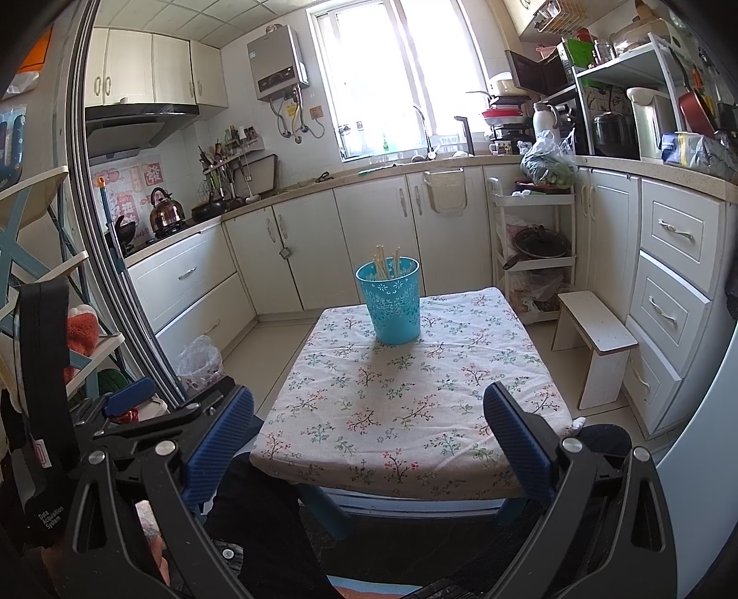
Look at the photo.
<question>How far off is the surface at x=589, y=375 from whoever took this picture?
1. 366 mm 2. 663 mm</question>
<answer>2. 663 mm</answer>
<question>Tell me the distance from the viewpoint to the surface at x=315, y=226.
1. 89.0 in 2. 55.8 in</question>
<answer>2. 55.8 in</answer>
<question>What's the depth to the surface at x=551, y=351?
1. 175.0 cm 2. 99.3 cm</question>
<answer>2. 99.3 cm</answer>
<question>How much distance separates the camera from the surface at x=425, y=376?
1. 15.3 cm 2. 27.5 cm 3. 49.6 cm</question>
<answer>3. 49.6 cm</answer>
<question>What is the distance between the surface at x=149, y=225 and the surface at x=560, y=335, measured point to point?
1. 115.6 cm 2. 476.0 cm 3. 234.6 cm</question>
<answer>3. 234.6 cm</answer>
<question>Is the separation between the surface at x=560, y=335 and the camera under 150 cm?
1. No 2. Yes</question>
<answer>2. Yes</answer>
